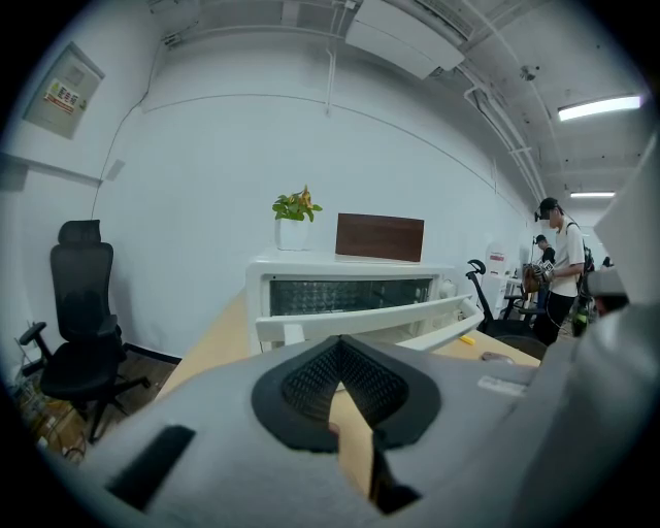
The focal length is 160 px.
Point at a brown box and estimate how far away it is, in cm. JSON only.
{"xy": [380, 236], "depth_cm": 34.1}
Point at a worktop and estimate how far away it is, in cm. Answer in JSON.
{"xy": [216, 351], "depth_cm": 32.0}
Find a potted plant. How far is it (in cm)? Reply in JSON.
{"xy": [292, 218], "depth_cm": 33.7}
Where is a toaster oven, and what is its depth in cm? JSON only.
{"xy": [351, 275], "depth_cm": 22.2}
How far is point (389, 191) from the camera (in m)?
1.108
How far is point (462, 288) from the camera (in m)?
1.544
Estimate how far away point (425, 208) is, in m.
1.230
